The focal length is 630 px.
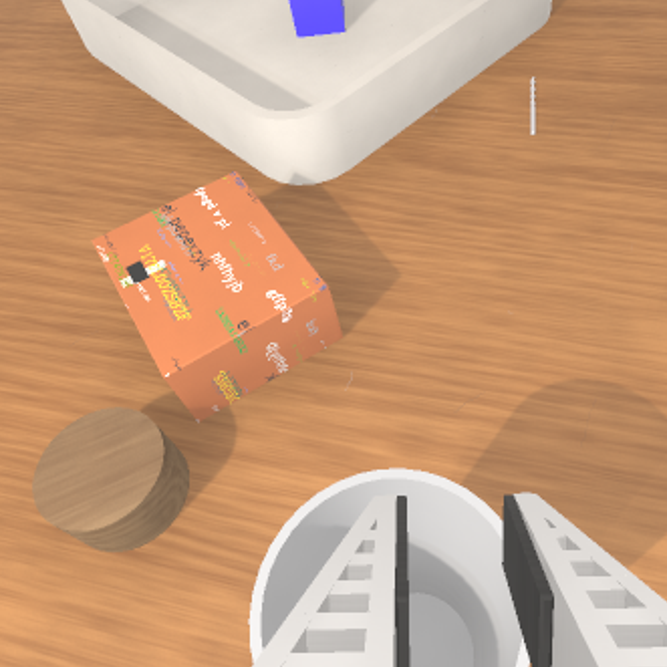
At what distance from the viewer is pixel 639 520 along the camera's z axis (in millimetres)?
257

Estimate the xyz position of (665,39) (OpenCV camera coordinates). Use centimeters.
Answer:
(24.4, -21.6, 43.8)

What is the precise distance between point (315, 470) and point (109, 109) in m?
0.337

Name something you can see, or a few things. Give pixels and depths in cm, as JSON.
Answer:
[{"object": "cup", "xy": [442, 607], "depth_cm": 25.0}, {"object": "box", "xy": [218, 293], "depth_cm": 30.8}, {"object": "tray", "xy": [250, 37], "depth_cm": 51.2}, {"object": "cylinder", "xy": [111, 480], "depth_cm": 27.8}]

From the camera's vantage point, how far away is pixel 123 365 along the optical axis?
0.351 metres

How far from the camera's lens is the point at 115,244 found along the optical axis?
0.338m

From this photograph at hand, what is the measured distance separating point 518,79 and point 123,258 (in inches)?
11.66

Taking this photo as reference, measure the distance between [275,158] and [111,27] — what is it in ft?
0.548

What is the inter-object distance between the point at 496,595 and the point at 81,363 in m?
0.258

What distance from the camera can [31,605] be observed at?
28.7 centimetres

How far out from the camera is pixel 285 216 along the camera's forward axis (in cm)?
39.6

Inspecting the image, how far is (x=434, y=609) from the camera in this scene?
0.820 ft

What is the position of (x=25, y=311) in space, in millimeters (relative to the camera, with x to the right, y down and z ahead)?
(-176, -13, 386)

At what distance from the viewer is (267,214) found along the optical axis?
33.3 cm

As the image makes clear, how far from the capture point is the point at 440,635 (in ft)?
0.801
